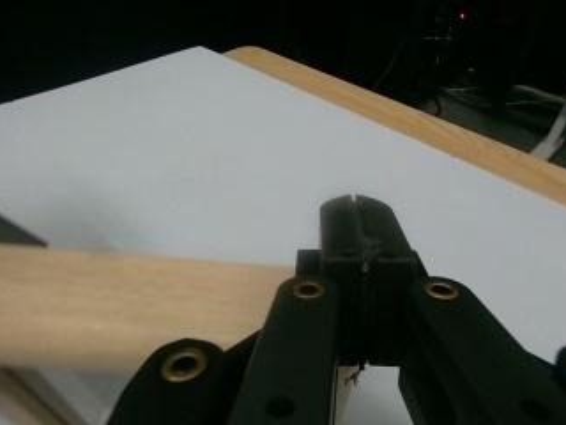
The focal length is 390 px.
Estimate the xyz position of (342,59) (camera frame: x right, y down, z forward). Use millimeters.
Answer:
(244, -627, 1557)

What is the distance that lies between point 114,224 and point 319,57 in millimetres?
1614

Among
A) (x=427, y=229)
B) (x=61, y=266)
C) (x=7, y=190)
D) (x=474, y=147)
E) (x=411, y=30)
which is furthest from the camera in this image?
(x=411, y=30)

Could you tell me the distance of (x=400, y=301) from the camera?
0.076m

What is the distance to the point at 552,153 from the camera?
57.48 inches

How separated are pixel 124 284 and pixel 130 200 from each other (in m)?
0.226

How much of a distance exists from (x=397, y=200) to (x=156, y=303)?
251 mm

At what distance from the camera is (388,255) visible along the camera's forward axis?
78 millimetres

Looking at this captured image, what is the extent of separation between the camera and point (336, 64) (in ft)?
5.497

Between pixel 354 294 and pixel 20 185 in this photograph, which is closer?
pixel 354 294

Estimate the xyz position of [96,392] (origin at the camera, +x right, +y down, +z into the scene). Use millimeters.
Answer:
(-97, 94, 208)

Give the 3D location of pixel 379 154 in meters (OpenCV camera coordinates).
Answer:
(0.094, -0.056, 0.367)

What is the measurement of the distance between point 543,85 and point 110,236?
2.067 m

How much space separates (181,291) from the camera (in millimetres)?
92

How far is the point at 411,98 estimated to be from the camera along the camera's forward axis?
1.699 m

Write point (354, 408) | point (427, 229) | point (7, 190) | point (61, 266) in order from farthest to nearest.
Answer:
point (7, 190), point (427, 229), point (354, 408), point (61, 266)

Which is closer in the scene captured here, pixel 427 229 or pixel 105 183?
pixel 427 229

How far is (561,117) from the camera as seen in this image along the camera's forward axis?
54.67 inches

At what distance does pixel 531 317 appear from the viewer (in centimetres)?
23.3

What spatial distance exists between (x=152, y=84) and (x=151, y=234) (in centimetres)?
26.1

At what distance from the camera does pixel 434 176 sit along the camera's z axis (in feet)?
1.121

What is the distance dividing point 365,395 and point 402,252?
154 millimetres

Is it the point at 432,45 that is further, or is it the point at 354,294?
the point at 432,45
